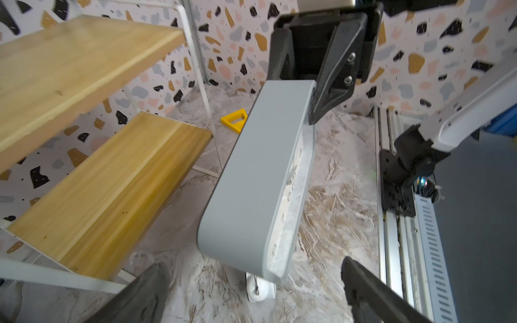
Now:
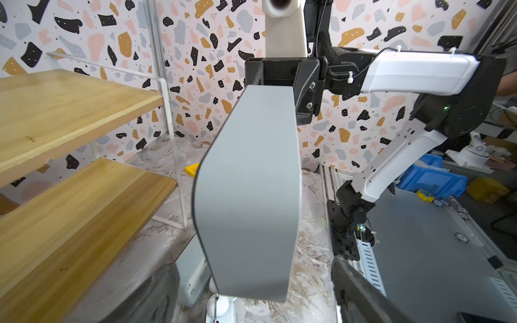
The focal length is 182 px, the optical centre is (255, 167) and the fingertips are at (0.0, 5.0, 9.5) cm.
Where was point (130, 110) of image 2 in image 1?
[150, 51]
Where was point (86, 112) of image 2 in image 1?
[108, 59]
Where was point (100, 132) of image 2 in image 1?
[122, 81]
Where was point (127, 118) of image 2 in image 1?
[148, 62]
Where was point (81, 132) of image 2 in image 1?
[103, 82]
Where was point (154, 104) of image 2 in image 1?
[175, 42]
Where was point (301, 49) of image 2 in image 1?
out of view
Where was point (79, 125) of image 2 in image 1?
[102, 74]
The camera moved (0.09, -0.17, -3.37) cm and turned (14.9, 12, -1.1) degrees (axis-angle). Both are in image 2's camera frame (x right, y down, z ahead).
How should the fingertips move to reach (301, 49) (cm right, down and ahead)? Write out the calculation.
In image 1: out of view, so can't triangulate
Estimated depth ~ 22.9 cm
Right of the camera ~ 5.8 cm
Down from the camera ~ -14.0 cm
Offset = (right, down, depth) - fingertips = (5.8, -14.0, 22.9) - (0.0, 5.0, 9.5) = (5.8, -19.0, 13.4) cm
Would closing now pinch that exact spot? no
